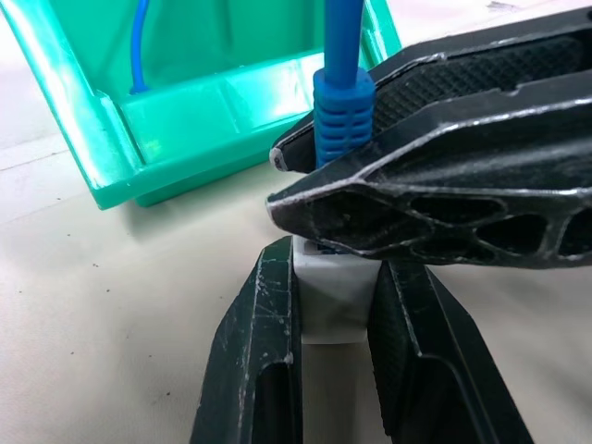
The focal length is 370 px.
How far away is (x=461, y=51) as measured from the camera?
0.066 m

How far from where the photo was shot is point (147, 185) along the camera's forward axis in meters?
0.109

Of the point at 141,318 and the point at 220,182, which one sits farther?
the point at 220,182

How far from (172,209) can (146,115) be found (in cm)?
3.8

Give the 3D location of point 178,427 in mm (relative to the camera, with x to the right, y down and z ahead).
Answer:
(-27, 47, 83)

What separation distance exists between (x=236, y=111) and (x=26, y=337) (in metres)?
0.089

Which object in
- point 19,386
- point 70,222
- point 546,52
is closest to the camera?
point 546,52

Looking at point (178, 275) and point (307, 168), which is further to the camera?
point (178, 275)

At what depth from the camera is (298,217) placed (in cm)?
6.3

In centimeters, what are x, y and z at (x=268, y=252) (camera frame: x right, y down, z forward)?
(-0.6, 0.6, 7.8)

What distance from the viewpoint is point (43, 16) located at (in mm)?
94

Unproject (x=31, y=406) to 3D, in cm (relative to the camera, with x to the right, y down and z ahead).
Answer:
(-6.3, 4.4, 8.6)

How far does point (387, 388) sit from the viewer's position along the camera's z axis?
6.7cm

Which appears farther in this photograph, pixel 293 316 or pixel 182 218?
pixel 182 218

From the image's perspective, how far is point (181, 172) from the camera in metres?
0.113

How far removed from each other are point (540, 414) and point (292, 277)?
0.070 meters

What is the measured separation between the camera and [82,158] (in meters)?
0.099

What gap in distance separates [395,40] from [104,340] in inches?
5.16

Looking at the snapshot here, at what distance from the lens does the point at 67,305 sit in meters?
0.105

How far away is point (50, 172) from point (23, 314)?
67 mm

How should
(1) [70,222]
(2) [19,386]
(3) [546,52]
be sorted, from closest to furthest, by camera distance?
(3) [546,52] → (2) [19,386] → (1) [70,222]

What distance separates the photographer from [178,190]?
5.26 inches

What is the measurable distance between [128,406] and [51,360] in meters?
0.026
